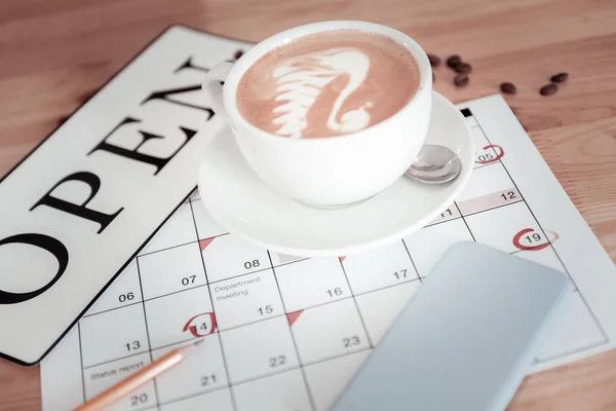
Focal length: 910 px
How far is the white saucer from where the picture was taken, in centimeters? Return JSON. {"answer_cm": 50.2}
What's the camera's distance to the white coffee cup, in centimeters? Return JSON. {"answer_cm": 46.6}
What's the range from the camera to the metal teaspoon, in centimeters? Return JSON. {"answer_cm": 51.8}
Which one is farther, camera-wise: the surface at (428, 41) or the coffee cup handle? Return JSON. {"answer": "surface at (428, 41)"}
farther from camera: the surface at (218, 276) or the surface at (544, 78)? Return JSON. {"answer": "surface at (544, 78)"}
